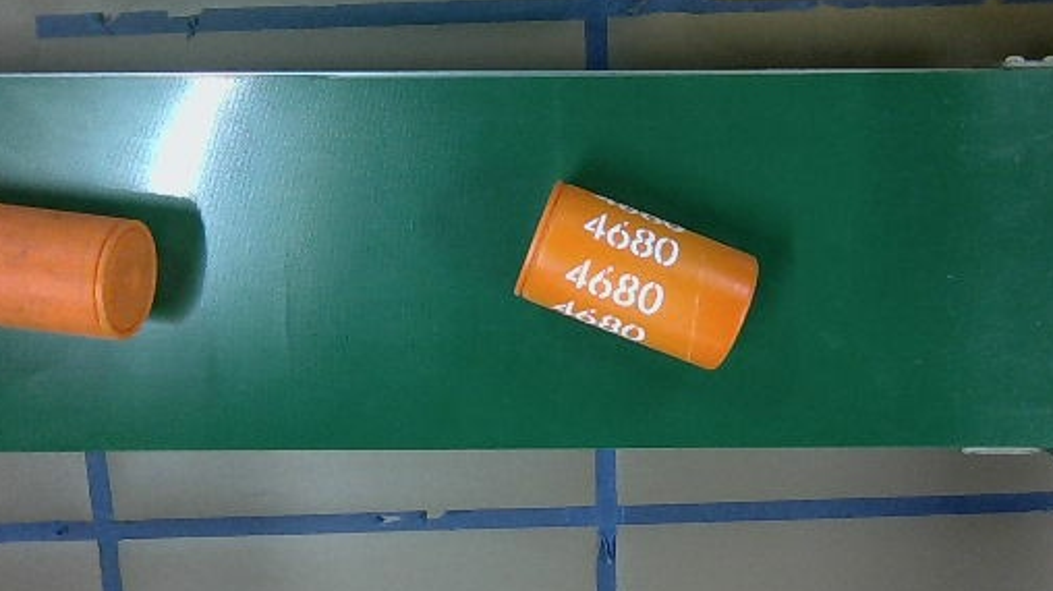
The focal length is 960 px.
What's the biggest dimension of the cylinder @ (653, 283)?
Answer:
8.1 cm
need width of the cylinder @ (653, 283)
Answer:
4.5 cm
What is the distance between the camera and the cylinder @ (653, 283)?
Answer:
35.0 cm
